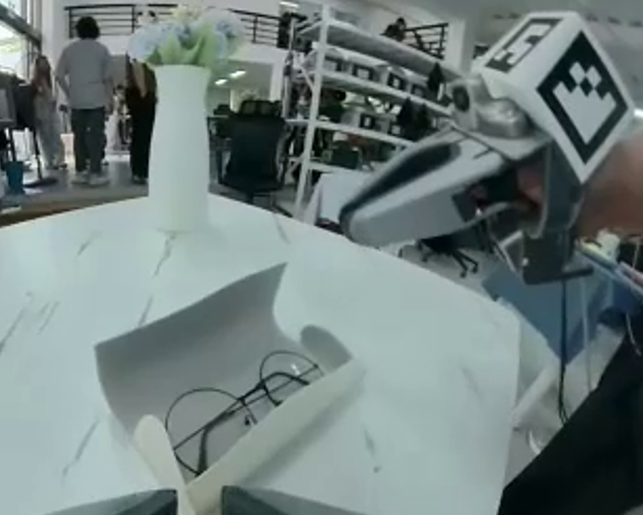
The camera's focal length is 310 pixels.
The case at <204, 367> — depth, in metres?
Roughly 0.20 m.
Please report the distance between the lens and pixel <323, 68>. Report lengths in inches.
The camera is 113 in from pixel <323, 68>.
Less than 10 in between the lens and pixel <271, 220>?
No.
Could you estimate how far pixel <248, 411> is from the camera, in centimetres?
About 17 cm from the camera.
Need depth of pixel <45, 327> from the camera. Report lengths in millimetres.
Close to 189 mm.
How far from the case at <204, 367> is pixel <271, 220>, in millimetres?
That's roughly 424 mm.
